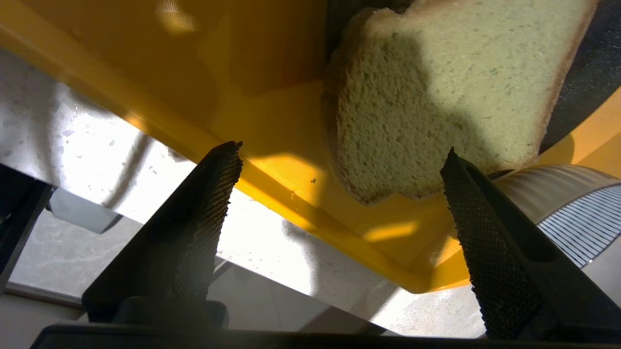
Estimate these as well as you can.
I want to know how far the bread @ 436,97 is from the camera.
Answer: About 14.7 cm.
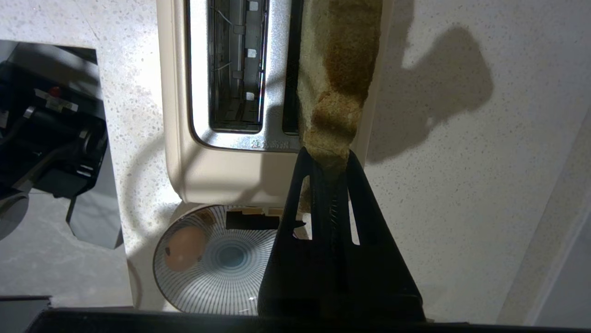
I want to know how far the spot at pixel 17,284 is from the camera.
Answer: About 118.1 cm.
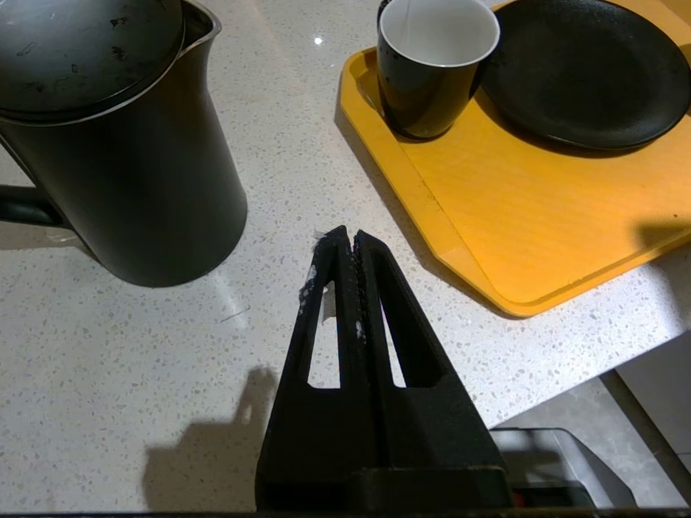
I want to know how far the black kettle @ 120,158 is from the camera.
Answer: About 23.9 cm.
